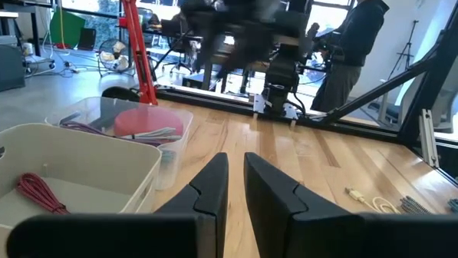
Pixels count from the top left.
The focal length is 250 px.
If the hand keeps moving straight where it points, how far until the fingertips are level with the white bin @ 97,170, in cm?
19.3 cm more.
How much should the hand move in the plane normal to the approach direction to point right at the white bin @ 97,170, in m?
The gripper should go 0.167 m left and 0.118 m down.
